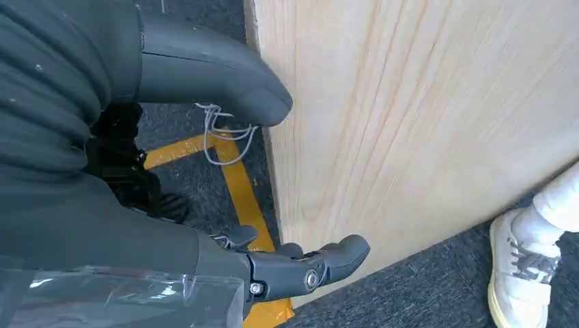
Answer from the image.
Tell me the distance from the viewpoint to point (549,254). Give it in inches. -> It's roughly 13.2 in from the lens.
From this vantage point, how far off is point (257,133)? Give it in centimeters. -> Somewhere near 50.6 cm.
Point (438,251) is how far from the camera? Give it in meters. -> The depth is 0.409 m.
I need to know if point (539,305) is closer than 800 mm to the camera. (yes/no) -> Yes.
